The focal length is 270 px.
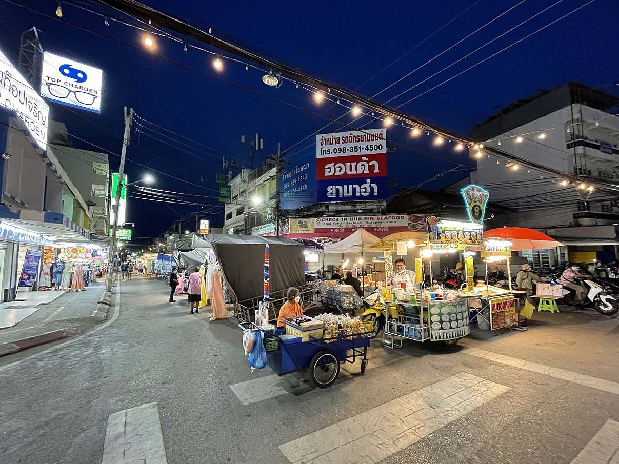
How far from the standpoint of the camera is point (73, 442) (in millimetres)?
3042

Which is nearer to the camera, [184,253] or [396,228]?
[184,253]

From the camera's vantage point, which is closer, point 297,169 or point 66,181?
point 66,181

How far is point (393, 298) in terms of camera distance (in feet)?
25.4

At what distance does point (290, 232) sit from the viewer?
20745mm

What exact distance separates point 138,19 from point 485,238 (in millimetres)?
10914

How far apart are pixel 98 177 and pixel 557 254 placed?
42.1 metres

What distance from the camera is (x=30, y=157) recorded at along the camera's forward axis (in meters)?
10.7

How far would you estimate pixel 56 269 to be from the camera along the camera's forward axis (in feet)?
56.0

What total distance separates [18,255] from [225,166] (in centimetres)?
2488

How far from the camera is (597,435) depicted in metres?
3.35

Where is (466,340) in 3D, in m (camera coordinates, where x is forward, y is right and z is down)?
(7.52, 4.32, 2.99)

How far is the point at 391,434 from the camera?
3323mm

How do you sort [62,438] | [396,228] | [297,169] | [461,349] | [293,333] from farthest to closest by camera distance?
[297,169] > [396,228] > [461,349] > [293,333] > [62,438]

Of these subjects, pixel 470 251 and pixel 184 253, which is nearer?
pixel 470 251

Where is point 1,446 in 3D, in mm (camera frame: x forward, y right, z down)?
(2951, -3533, 2458)

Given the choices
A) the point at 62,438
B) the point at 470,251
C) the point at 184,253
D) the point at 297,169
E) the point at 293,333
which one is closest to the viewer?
the point at 62,438

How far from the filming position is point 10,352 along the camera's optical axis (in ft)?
19.3

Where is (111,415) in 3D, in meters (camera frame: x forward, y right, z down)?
(3.62, -2.76, 2.55)

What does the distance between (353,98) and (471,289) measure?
6.73 meters

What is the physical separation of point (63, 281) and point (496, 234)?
2453 cm

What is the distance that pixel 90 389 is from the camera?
4.39 m

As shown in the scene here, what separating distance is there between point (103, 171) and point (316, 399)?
3454cm
